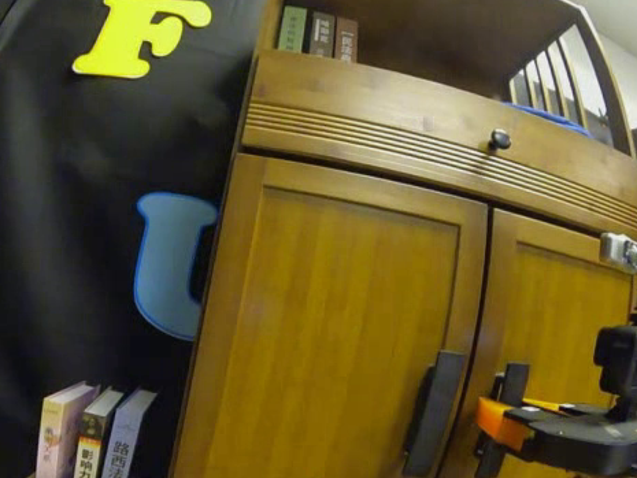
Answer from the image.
- Point to a black knob.
- (500, 139)
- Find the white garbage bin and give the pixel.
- I can't see the white garbage bin here.
- Point to the wooden shoe cabinet.
- (337, 336)
